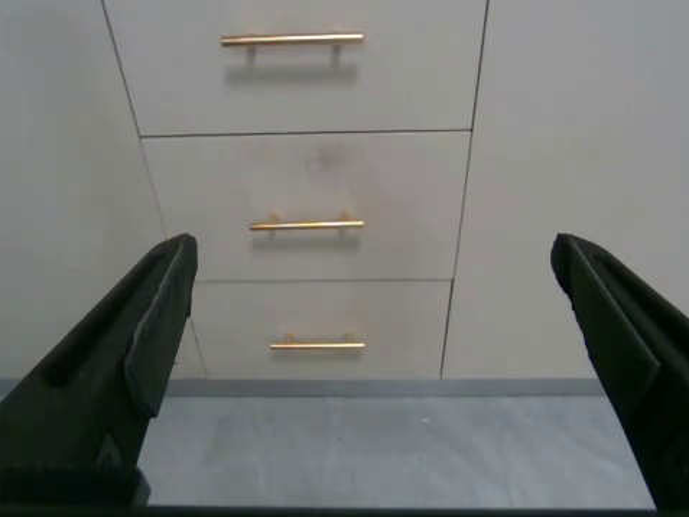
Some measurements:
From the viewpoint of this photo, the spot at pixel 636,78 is 579mm away.
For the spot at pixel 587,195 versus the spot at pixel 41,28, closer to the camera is the spot at pixel 41,28.
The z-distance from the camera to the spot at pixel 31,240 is 713mm.
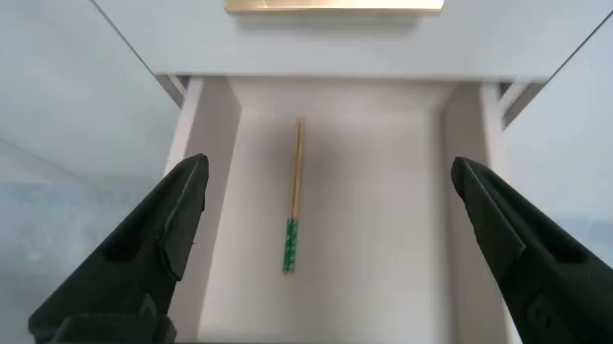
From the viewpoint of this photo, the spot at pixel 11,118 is 512mm away.
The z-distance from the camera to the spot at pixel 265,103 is 503mm.
